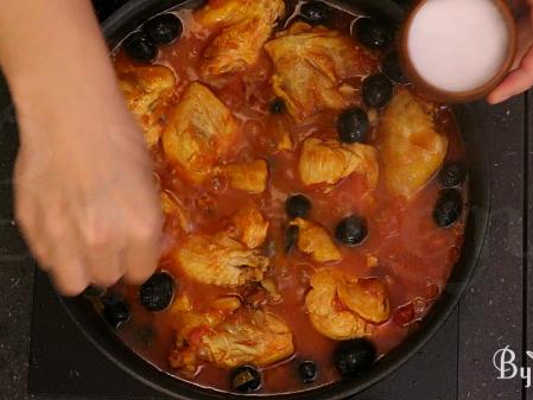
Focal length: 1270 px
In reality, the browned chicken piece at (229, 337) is 4 cm wide.
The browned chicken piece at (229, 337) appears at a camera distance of 81 cm.
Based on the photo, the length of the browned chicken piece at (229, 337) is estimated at 7 cm.
